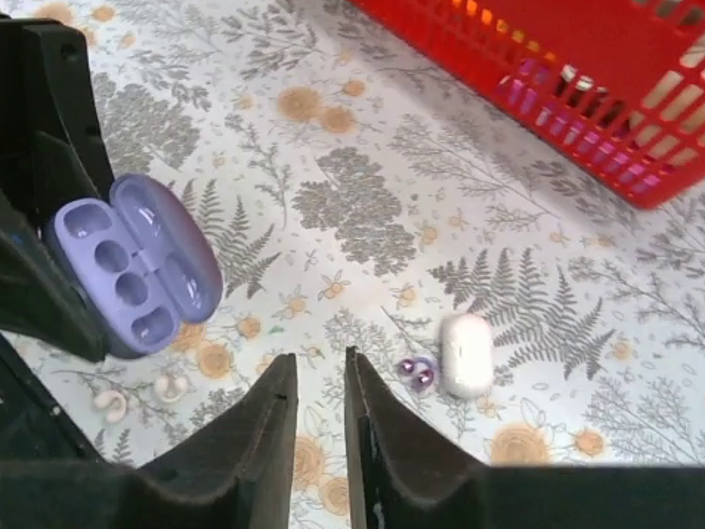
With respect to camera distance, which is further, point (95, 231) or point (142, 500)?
point (95, 231)

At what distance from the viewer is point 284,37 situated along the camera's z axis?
587mm

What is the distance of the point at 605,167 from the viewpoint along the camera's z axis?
50.6 centimetres

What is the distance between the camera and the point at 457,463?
0.262ft

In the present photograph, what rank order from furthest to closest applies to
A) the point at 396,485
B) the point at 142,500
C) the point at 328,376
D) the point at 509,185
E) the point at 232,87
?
the point at 232,87 > the point at 509,185 > the point at 328,376 > the point at 396,485 > the point at 142,500

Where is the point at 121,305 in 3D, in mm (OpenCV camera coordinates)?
(-84, 15, 208)

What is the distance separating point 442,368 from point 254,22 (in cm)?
39.1

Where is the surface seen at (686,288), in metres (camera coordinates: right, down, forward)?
(0.281, 0.021, 0.498)

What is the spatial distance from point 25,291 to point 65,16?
505 millimetres

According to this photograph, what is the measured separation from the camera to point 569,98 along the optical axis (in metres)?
0.475

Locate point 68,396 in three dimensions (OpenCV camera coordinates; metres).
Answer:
(-0.233, 0.109, 0.461)

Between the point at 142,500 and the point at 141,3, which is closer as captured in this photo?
the point at 142,500

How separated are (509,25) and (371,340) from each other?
0.267 m

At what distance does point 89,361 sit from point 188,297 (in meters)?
0.043

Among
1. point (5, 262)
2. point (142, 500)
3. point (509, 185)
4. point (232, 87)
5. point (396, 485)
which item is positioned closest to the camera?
point (142, 500)

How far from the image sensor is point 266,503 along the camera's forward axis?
9.8 centimetres

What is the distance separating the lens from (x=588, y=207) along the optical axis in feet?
1.718

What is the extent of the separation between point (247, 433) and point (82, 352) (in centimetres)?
14.4

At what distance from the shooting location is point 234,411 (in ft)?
0.332

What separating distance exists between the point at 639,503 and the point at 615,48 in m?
0.426

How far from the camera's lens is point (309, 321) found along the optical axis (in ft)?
1.592

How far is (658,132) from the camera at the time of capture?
43.0 cm

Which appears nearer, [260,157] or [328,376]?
[328,376]
